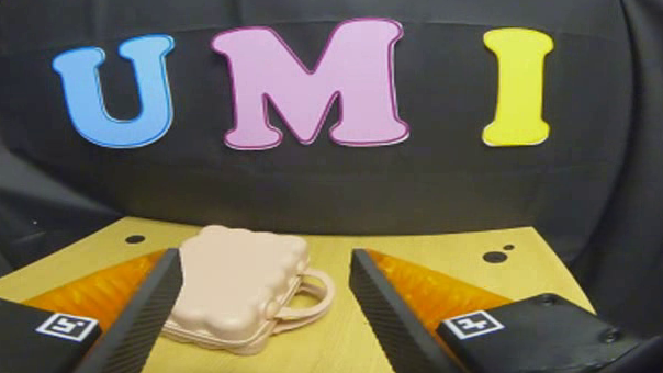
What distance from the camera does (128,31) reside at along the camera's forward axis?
0.59 metres

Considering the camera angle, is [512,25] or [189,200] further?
[189,200]

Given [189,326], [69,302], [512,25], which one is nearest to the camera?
[69,302]

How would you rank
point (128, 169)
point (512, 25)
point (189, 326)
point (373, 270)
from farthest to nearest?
point (128, 169), point (512, 25), point (189, 326), point (373, 270)

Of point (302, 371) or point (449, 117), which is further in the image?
point (449, 117)

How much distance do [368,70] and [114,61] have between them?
21.72 inches

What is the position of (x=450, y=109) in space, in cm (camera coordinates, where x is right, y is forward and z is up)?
(24.5, 66.4, 16.4)

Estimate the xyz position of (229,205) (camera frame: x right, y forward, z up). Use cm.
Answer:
(-22.9, 77.9, -5.4)

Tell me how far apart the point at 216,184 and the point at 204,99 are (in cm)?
21.9

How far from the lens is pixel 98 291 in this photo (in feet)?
0.32

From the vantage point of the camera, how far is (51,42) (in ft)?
1.91

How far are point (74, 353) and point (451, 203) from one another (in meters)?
0.77

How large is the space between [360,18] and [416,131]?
275 mm

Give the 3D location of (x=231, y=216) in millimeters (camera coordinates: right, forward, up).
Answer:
(-230, 794, -84)

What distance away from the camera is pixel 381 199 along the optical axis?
0.75 m

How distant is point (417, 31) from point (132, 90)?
0.62 meters

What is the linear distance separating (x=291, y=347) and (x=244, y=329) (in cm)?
11.1

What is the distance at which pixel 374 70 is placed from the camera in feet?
2.10

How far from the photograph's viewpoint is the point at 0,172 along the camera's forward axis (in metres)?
0.65

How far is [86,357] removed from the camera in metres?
0.06

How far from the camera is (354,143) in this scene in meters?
0.70

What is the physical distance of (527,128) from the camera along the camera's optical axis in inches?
26.46

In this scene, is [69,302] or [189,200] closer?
[69,302]
